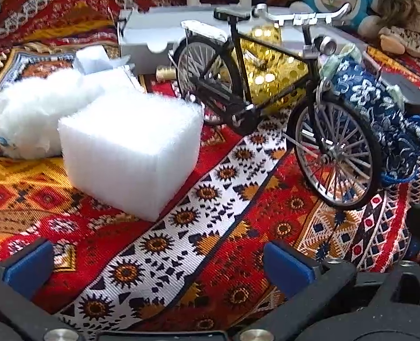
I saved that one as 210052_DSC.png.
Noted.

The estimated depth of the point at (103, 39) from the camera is 16.9 inches.
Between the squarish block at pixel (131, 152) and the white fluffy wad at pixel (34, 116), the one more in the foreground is the squarish block.
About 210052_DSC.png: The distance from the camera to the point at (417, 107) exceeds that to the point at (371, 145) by 3.5 inches.
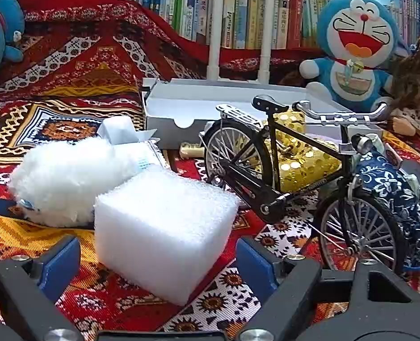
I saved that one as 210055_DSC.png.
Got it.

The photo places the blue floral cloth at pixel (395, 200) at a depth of 8.4 inches.
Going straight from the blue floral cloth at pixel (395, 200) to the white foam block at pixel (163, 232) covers 6.6 inches.
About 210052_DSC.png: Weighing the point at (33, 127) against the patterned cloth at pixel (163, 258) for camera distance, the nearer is the patterned cloth at pixel (163, 258).
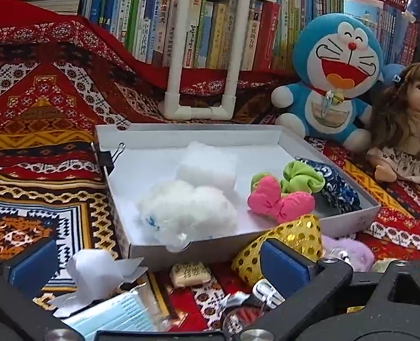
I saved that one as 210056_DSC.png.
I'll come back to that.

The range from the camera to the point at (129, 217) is 12.4 inches.
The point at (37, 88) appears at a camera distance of 16.7 inches.
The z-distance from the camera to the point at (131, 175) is 15.0 inches.
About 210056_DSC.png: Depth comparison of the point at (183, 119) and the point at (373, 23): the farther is the point at (373, 23).
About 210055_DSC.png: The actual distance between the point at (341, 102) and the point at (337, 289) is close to 24.0 inches.
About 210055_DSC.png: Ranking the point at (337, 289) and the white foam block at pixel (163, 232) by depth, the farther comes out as the white foam block at pixel (163, 232).
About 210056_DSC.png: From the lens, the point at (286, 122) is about 22.5 inches away.
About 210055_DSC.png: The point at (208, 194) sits 7.3 inches from the camera.
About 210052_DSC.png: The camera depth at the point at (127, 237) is 6.4 inches.
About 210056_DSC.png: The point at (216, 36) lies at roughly 23.2 inches from the camera.
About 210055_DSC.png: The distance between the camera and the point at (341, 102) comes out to 24.9 inches.
